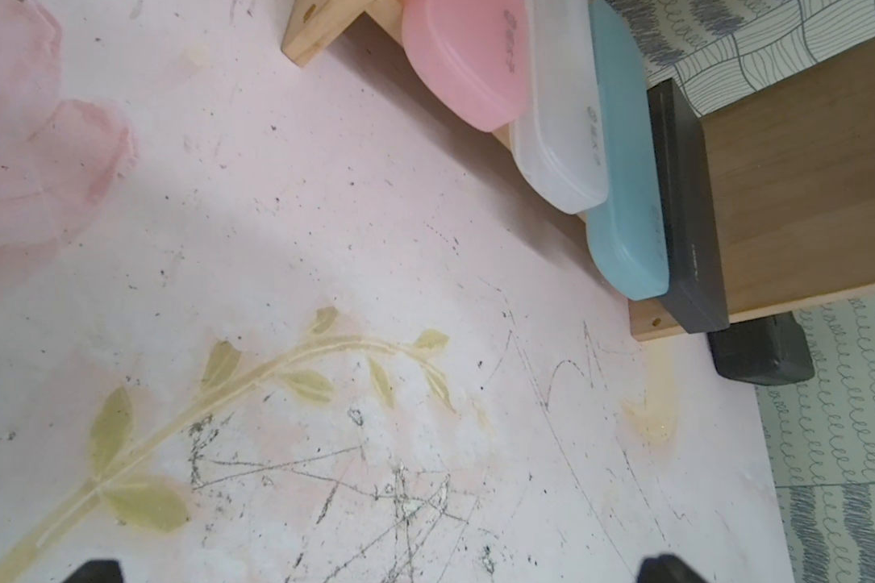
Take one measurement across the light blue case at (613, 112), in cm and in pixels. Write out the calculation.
Actual size ≈ 21.5 cm
Edges: (602, 0), (632, 299)
Apparent size = √((632 − 602)² + (299 − 0)²) = 301 px
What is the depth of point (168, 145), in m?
0.225
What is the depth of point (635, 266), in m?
0.321
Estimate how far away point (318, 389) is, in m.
0.245
